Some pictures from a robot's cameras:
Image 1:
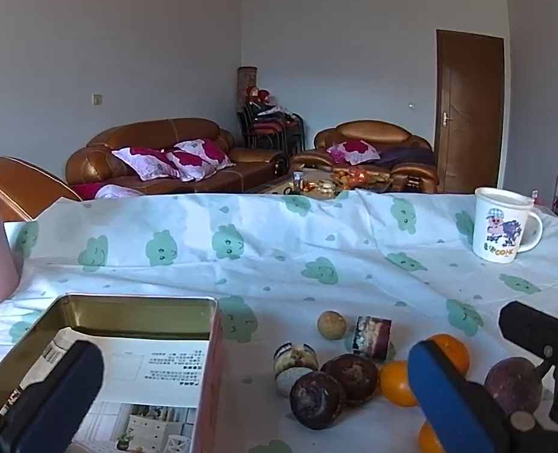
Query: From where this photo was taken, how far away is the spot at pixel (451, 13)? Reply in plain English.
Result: Around 3.60 metres.
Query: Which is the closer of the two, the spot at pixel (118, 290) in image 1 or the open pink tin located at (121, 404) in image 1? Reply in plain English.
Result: The open pink tin located at (121, 404) in image 1, it seems.
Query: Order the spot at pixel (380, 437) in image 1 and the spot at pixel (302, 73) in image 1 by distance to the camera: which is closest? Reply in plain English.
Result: The spot at pixel (380, 437) in image 1 sits closer.
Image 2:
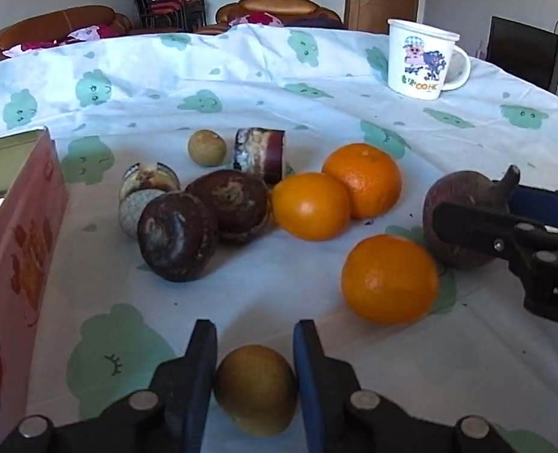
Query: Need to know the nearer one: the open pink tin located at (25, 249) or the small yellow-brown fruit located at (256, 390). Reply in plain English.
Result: The small yellow-brown fruit is closest.
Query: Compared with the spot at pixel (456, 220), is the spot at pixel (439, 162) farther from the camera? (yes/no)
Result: Yes.
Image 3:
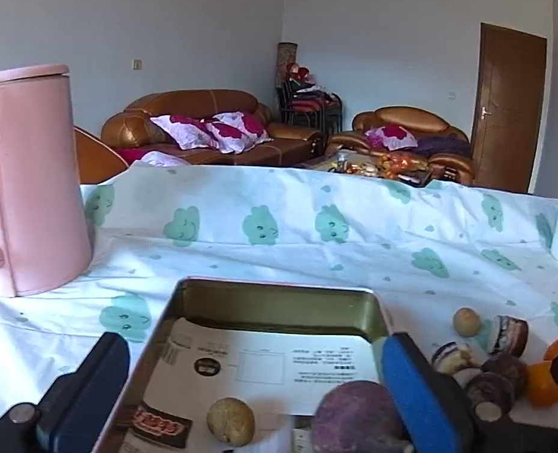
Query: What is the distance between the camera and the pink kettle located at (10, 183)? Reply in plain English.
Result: It's about 0.26 metres away.
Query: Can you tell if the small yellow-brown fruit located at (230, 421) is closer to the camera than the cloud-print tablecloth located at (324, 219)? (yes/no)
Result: Yes.
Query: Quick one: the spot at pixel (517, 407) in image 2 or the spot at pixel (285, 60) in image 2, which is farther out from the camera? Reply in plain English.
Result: I think the spot at pixel (285, 60) in image 2.
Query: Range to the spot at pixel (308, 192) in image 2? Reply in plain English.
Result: 0.17 metres.
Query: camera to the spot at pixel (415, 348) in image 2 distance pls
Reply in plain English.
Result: The spot at pixel (415, 348) in image 2 sits about 0.13 metres away.
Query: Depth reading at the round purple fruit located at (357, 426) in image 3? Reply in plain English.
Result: About 0.15 metres from the camera.
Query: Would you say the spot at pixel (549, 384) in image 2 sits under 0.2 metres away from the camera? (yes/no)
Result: Yes.
